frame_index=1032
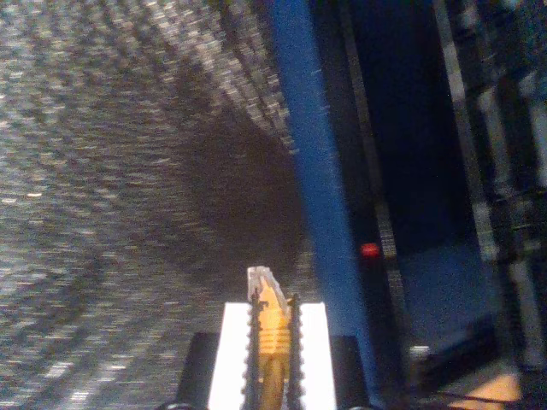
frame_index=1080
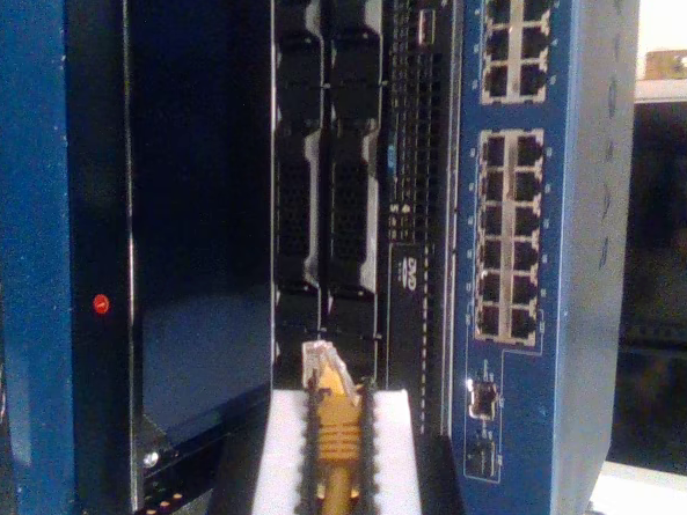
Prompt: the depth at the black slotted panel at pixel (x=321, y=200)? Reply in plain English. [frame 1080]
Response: In camera coordinates, the black slotted panel at pixel (x=321, y=200) has a depth of 31.7 cm.

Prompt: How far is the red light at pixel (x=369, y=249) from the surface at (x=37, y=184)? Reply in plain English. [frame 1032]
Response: The surface at (x=37, y=184) lies at a distance from the red light at pixel (x=369, y=249) of about 27.8 cm.

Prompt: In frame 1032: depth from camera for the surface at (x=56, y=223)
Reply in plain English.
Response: Along the camera's viewing axis, the surface at (x=56, y=223) is 29.0 cm out.

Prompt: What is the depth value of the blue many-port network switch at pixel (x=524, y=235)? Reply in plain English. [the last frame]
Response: The z-distance from the camera to the blue many-port network switch at pixel (x=524, y=235) is 29.2 cm.

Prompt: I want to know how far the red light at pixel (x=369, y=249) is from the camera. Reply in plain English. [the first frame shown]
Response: Looking through the camera, the red light at pixel (x=369, y=249) is about 45.9 cm away.

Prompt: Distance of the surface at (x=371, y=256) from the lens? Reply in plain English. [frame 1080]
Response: The depth of the surface at (x=371, y=256) is 30.8 cm.

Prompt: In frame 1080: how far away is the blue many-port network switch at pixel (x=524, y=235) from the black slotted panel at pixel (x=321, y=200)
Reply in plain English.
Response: The distance of the black slotted panel at pixel (x=321, y=200) from the blue many-port network switch at pixel (x=524, y=235) is about 9.0 cm.

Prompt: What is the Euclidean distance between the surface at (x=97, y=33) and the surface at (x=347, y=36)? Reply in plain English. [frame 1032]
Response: The real-world distance between the surface at (x=97, y=33) and the surface at (x=347, y=36) is approximately 22.4 cm.

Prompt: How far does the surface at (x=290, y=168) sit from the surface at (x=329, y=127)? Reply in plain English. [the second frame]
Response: The surface at (x=329, y=127) and the surface at (x=290, y=168) are 2.7 cm apart.

